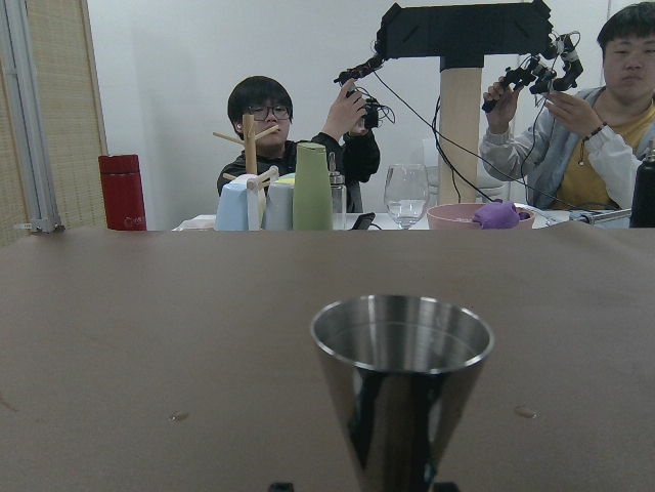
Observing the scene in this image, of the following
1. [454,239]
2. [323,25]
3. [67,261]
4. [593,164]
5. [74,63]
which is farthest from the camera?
[323,25]

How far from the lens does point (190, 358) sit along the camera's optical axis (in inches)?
14.04

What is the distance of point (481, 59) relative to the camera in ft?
4.023

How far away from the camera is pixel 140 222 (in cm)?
82.2

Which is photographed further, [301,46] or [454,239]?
[301,46]

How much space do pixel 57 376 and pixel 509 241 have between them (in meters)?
0.559

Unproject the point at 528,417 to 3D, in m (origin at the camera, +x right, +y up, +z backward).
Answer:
(0.117, -0.099, -0.278)

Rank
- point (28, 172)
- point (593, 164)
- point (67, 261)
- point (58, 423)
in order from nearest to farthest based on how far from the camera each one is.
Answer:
point (58, 423)
point (67, 261)
point (28, 172)
point (593, 164)

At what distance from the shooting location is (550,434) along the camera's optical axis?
262 mm

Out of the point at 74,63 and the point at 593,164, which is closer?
the point at 593,164

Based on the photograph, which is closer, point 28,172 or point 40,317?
point 40,317

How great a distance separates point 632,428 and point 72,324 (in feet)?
1.410

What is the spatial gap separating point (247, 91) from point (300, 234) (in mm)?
881

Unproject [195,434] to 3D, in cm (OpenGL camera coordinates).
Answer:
(-7.5, -10.5, -27.0)

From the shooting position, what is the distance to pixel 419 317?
14.5cm

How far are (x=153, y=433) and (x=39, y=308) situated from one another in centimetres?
26.8

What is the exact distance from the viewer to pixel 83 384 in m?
0.323

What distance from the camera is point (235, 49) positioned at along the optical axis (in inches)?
97.97

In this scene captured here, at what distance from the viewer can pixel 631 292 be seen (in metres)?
0.462

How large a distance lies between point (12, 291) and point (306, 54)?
7.359 ft

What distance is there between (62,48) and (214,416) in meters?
1.754

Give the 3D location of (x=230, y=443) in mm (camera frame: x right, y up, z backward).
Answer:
(-53, -107, -261)

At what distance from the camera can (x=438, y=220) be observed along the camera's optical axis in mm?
854
